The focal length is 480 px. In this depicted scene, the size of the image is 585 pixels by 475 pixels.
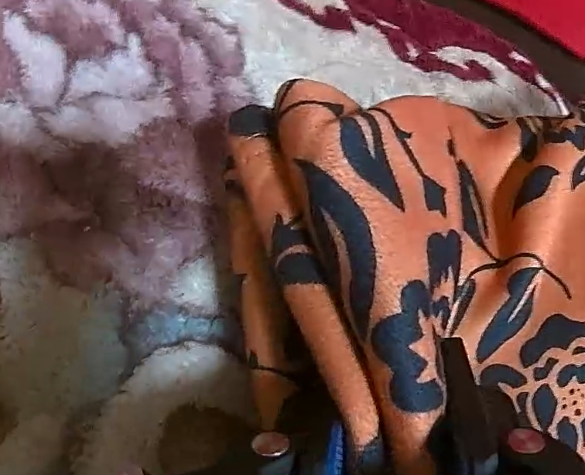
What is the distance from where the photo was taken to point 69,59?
5.19 inches

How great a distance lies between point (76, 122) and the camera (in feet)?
0.418

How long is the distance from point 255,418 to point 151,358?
3.3 cm

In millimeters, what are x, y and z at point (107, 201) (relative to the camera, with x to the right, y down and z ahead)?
(-52, -9, 125)

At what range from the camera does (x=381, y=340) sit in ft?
0.306

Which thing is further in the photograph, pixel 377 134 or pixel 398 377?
pixel 377 134

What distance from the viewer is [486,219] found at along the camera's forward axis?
146mm

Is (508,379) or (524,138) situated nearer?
(508,379)

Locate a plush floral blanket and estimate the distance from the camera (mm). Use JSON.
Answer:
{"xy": [2, 179], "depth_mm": 106}

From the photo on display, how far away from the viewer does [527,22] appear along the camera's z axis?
34.6 cm

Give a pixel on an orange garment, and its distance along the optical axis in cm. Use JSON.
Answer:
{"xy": [583, 257], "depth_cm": 14.2}

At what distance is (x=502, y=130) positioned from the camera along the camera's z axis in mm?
166

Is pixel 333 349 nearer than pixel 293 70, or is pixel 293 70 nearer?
pixel 333 349

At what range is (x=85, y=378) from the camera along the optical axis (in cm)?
10.5

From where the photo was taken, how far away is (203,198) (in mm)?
145

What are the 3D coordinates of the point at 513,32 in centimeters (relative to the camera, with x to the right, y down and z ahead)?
(18.5, -17.9, 35.2)

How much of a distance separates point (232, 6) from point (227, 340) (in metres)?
0.143

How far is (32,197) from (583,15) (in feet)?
1.519
